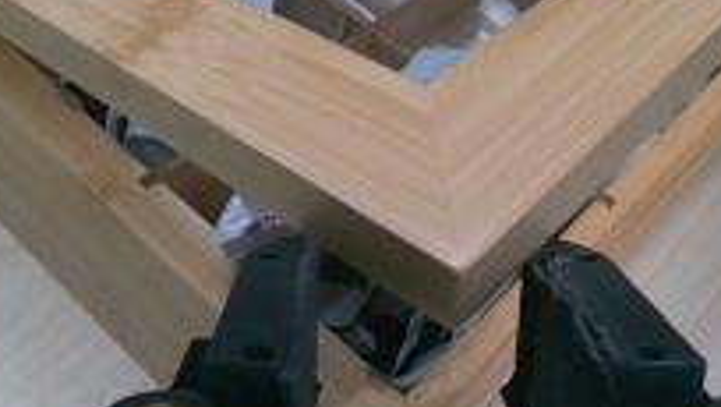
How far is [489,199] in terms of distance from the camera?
91 mm

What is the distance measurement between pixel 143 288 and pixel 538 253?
10.0 centimetres

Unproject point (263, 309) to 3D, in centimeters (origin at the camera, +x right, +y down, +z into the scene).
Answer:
(-1.1, 1.2, 8.3)

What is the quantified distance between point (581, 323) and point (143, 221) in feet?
0.320

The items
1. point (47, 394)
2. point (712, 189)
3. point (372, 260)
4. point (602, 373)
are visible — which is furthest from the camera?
point (712, 189)

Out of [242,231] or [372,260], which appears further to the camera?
[242,231]

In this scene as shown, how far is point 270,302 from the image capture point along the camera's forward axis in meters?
0.084

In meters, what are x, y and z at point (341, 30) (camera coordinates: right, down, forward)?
(-0.005, -0.043, 0.198)

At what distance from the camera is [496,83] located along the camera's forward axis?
0.106 m

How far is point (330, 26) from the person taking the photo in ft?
0.654

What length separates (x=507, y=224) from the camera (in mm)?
89

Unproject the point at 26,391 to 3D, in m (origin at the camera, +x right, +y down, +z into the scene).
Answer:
(-0.090, 0.050, 0.202)

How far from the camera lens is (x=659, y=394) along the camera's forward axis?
72 mm

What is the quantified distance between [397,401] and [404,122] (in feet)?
0.187

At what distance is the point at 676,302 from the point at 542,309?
17.8cm

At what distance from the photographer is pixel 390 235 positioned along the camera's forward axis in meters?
0.088

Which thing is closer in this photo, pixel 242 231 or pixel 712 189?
pixel 242 231

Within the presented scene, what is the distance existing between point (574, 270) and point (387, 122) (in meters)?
0.030

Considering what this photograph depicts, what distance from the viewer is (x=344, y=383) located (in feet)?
0.440

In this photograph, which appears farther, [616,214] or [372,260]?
[616,214]

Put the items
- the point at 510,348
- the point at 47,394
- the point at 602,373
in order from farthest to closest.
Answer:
1. the point at 47,394
2. the point at 510,348
3. the point at 602,373

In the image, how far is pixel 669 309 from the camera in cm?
24.5

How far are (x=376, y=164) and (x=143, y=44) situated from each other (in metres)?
0.040
